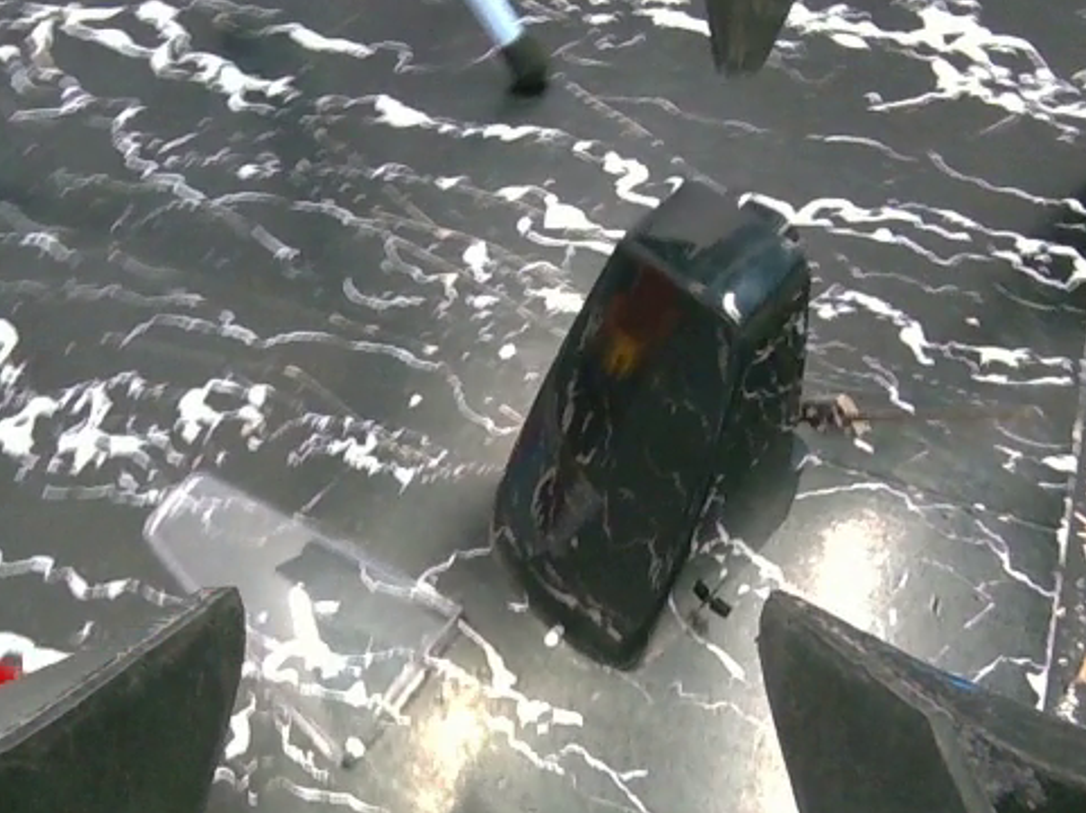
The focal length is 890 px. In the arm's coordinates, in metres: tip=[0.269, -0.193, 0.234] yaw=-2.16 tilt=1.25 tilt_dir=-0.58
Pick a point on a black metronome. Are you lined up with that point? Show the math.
Black metronome: pixel (680, 357)
Where the gripper would land, going straight down: (529, 753)
Gap right in the picture ≈ 0.041 m
Gap up in the picture ≈ 0.073 m
Picture right, in the arm's axes = (cos(yaw), sin(yaw)) = (cos(-2.16), sin(-2.16)) = (-0.556, -0.831)
Picture up, in the arm's axes = (-sin(yaw), cos(yaw)) = (0.831, -0.556)
Move = gap right × picture right + gap up × picture up = 0.041 × (-0.556, -0.831) + 0.073 × (0.831, -0.556) = (0.038, -0.075) m
Goal = tip + move = (0.269, -0.193) + (0.038, -0.075) = (0.307, -0.268) m
Length of the move = √(0.038² + (-0.075)²) = 0.084 m
Lined up (within 0.02 m)? 0.084 ≥ 0.02, so no
